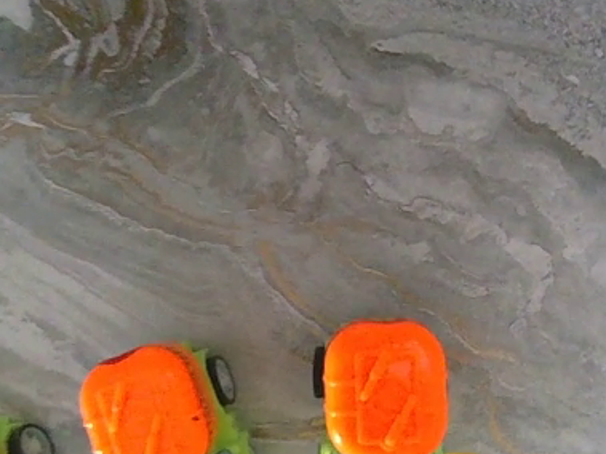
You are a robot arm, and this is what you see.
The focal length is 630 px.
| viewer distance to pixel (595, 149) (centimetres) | 15.5 |
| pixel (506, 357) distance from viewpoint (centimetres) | 15.4 |
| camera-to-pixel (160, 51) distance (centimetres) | 17.6 |
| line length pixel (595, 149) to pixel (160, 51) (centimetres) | 11.9 |
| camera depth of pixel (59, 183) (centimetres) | 17.8 |
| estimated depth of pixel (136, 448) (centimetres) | 13.1 |
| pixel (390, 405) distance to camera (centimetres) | 12.4 |
